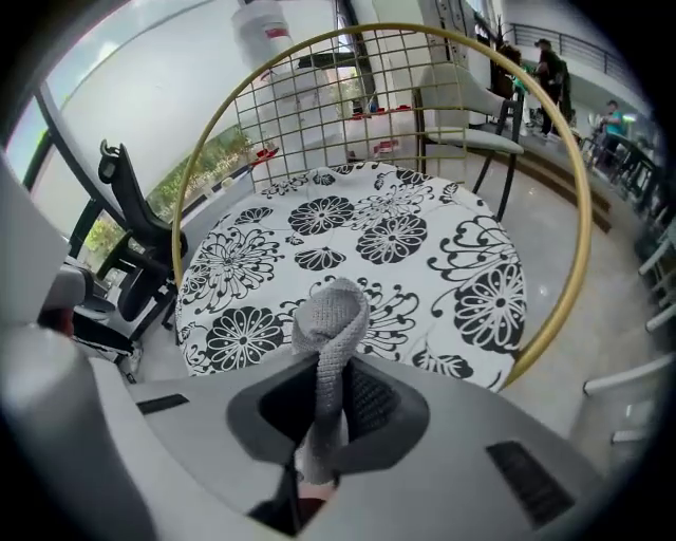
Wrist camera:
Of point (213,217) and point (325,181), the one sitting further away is point (213,217).
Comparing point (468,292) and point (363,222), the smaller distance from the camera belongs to point (468,292).
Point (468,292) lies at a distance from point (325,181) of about 270 mm.
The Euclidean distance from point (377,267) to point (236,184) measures 1203 mm.
